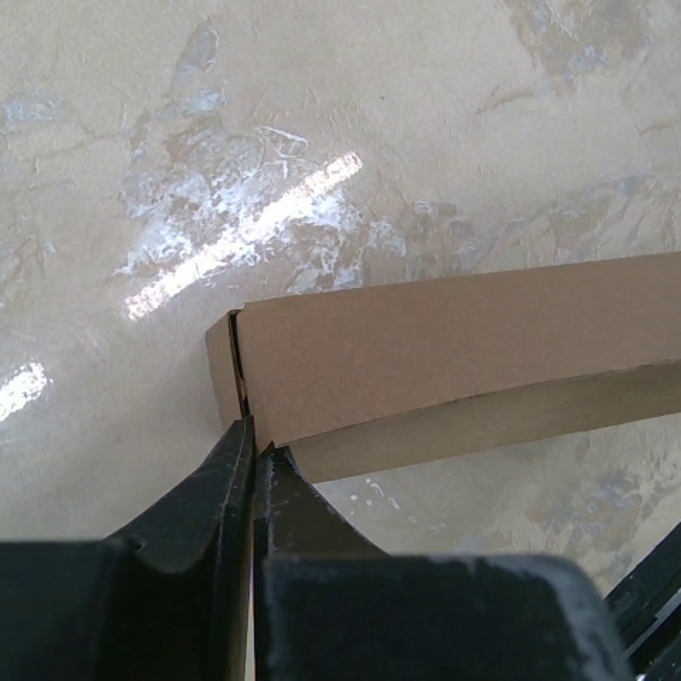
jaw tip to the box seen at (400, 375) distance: 41 millimetres
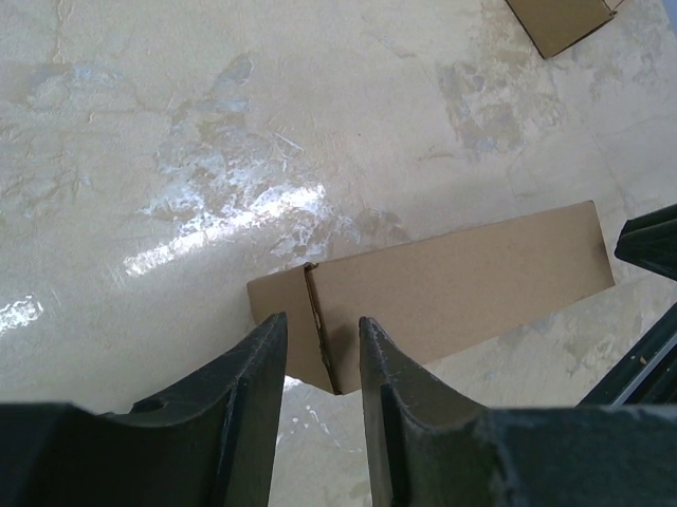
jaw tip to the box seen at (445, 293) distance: 59 millimetres
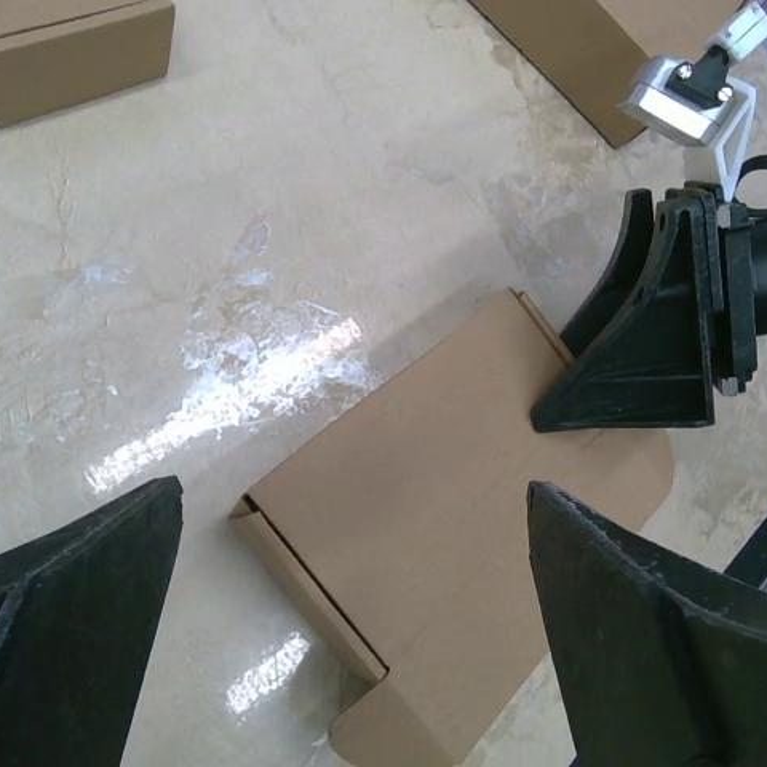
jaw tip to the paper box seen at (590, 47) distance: 395 millimetres
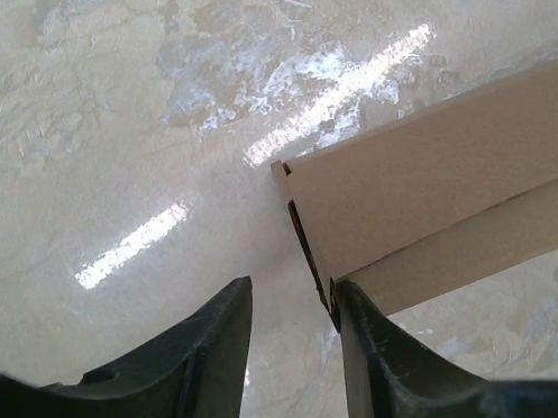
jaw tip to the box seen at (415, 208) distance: 48 millimetres
